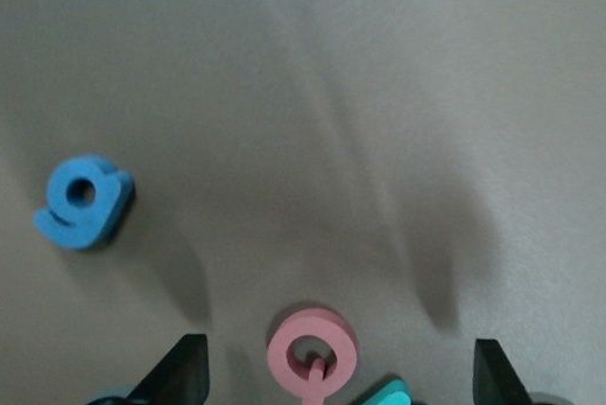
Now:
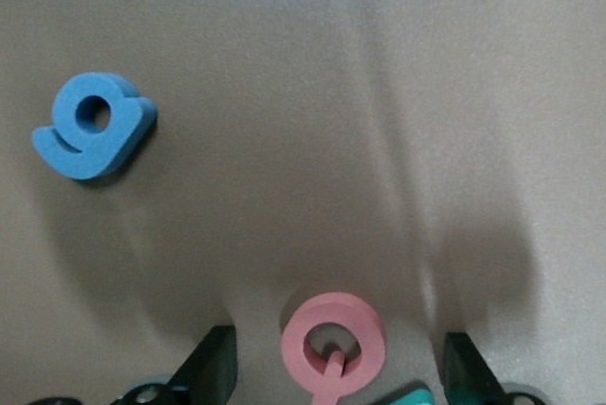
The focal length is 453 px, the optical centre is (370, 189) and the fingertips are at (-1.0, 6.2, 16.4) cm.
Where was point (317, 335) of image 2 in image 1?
[299, 347]
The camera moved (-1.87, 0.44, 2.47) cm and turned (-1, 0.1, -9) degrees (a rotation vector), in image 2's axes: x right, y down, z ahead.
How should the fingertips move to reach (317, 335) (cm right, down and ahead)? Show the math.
Match in image 1: (299, 347)
Lens distortion: small
With the camera's turn undone = (299, 347) rotated by (1, -0.1, 9) degrees = (275, 325)
Shift in x = 275 - 317 = -42 px
Pixels from centre = 275 - 370 = -95 px
Depth = (focal length * move right - pixels from centre * move ahead) / shift = (453 * (-1.87) - (-95) * 2.47) / (-42) = (-847.11 - (-234.65)) / (-42) = -612.46 / (-42) = 14.6 cm
Right of the camera = (x - centre x) * depth / focal length = (317 - 370) * 14.6 / 453 = -1.7 cm
Down from the camera = (y - centre y) * depth / focal length = (335 - 189) * 14.6 / 453 = 4.7 cm
Offset = (right, down, depth) - fingertips = (-1.7, 4.7, 14.6) - (-1.0, 6.2, 16.4) = (-0.7, -1.5, -1.8) cm
Between the fingers? maybe
